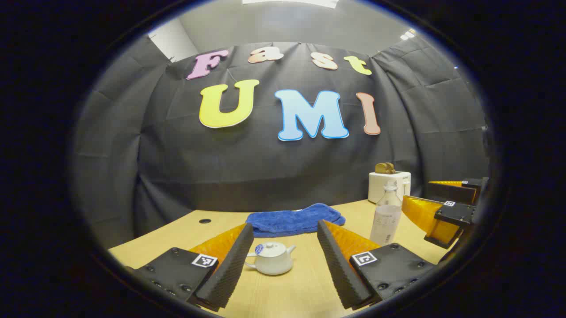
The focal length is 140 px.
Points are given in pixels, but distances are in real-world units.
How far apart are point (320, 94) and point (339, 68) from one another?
1.178 ft

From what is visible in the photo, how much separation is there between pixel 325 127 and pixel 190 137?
0.724 metres

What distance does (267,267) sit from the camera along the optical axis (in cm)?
20.6

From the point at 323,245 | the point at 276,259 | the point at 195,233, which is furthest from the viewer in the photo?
the point at 195,233

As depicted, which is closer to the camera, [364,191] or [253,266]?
[253,266]

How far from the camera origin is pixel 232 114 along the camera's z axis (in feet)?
2.144

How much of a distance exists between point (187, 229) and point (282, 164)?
0.555 metres

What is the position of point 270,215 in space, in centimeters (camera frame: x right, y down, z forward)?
(-5.3, 24.1, 53.6)

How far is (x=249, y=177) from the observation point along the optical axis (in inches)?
26.25

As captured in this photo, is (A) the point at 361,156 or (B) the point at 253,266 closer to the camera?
(B) the point at 253,266

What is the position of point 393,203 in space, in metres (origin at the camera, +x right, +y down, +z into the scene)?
(0.221, 0.092, 0.209)

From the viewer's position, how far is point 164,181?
60.6 cm

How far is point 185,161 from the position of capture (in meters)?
0.627

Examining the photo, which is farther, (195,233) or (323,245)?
(195,233)

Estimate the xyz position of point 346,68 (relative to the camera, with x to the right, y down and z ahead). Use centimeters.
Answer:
(45.9, -78.4, 72.4)

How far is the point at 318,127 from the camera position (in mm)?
697

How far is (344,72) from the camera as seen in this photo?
0.722m

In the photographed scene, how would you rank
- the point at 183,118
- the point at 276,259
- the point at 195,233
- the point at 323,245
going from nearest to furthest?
the point at 323,245 < the point at 276,259 < the point at 195,233 < the point at 183,118

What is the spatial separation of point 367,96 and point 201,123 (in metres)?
1.037

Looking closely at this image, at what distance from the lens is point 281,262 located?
0.212 m

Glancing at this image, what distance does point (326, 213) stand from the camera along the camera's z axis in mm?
499

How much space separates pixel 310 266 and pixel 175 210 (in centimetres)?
79.8

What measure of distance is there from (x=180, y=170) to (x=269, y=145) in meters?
0.517
